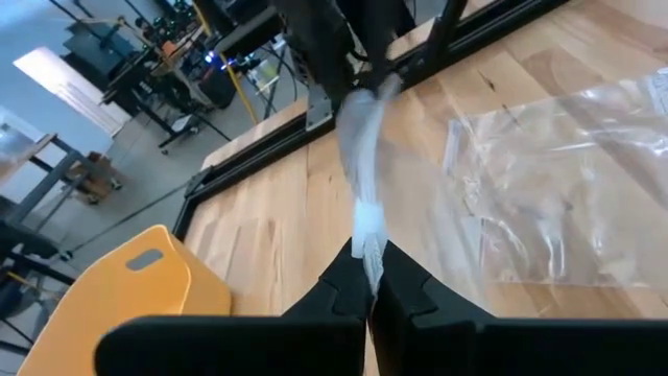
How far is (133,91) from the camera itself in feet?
12.287

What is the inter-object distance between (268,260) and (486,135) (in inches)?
11.62

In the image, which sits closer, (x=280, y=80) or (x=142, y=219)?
(x=142, y=219)

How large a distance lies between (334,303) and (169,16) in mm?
4878

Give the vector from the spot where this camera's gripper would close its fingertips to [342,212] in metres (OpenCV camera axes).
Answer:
(-0.003, 0.007, 0.298)

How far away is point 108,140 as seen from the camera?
4.386m

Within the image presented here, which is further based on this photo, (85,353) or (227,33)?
(227,33)

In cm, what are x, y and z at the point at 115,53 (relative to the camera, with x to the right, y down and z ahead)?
(-238.1, -147.7, 359.9)

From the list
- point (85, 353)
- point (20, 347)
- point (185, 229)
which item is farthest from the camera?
point (20, 347)

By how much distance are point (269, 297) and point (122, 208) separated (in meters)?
3.976

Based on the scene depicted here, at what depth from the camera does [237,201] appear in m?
0.575

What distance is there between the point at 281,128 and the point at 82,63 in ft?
13.340

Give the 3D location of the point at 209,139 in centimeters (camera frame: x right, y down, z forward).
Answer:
(-133.6, -54.3, 354.1)

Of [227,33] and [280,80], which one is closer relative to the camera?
[227,33]

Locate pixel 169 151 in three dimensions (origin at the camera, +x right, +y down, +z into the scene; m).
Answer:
(-2.018, -0.474, 4.068)

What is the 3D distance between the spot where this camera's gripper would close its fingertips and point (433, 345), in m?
0.058

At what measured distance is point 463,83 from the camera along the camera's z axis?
0.435m

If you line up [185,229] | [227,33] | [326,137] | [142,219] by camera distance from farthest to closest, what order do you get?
[142,219], [227,33], [185,229], [326,137]

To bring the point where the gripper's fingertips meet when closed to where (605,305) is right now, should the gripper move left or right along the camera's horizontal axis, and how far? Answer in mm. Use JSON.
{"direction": "right", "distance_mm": 161}

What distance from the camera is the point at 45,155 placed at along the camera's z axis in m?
3.731

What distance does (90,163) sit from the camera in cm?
392.8

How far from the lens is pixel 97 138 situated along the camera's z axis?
4.308 metres

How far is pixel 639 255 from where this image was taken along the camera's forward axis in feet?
0.718

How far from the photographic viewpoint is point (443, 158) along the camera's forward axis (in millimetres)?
373

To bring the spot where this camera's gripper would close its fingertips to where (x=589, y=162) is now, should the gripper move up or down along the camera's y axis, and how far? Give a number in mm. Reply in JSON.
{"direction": "up", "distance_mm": 43}

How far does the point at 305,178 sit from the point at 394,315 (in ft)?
1.434

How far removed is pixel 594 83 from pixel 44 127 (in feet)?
16.940
